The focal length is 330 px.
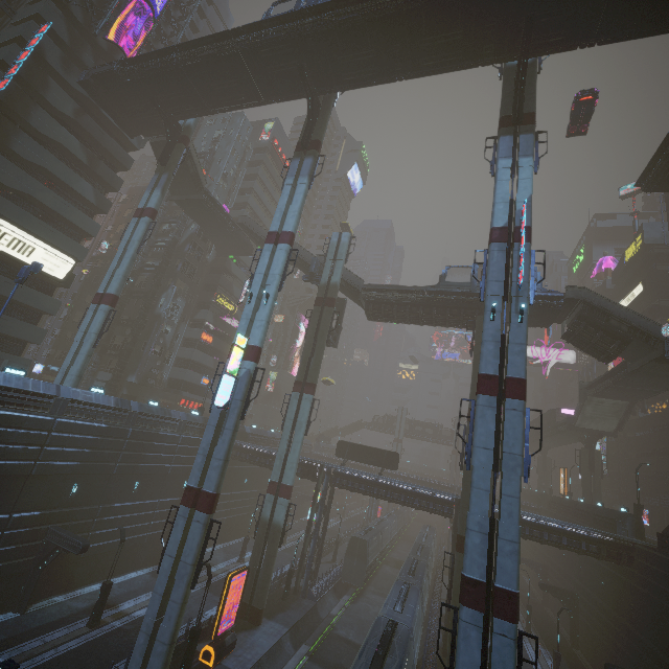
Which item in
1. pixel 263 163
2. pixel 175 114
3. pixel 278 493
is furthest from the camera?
pixel 263 163

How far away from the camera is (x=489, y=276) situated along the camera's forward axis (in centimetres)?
1883

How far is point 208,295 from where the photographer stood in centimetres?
4991

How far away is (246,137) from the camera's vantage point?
55.2m

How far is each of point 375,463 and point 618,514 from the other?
23.0m

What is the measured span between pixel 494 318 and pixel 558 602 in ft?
152

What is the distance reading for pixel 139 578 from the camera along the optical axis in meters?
28.9

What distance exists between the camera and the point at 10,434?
2050cm

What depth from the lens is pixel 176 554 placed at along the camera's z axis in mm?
18562

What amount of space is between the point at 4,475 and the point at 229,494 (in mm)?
25069

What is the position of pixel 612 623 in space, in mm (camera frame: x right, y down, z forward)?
(23892, 24882, 28797)

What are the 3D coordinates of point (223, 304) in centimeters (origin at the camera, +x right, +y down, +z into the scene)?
(-1706, -456, 5125)

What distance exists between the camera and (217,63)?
89.7ft

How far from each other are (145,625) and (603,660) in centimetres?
3830

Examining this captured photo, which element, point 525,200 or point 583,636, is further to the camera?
point 583,636

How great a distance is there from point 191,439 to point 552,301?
36.8 metres

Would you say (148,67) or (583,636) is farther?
(583,636)

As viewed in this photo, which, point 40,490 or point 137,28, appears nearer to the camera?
point 40,490

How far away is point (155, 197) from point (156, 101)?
8.84 meters

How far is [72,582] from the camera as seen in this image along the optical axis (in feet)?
82.0

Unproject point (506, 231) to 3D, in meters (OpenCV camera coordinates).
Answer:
(10.00, -5.99, 19.45)

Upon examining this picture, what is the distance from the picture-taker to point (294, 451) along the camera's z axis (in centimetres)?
2972

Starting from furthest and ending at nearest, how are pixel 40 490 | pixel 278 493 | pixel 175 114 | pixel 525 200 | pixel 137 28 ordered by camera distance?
pixel 137 28
pixel 175 114
pixel 278 493
pixel 40 490
pixel 525 200
